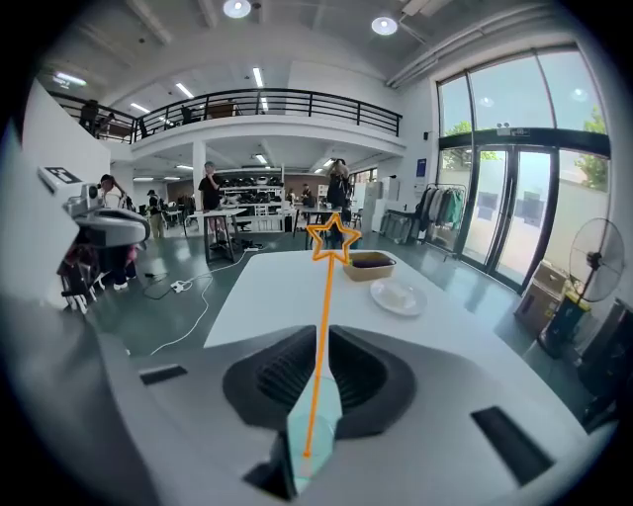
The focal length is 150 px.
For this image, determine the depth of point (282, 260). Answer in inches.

About 22.2 in.

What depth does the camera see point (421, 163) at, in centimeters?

About 313.0 cm.

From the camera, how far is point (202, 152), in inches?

About 106.9 in.

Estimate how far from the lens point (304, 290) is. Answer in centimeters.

About 40.4 cm.

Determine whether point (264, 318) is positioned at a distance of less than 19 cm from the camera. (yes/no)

No.

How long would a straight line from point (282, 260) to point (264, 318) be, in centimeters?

About 29.3 cm.

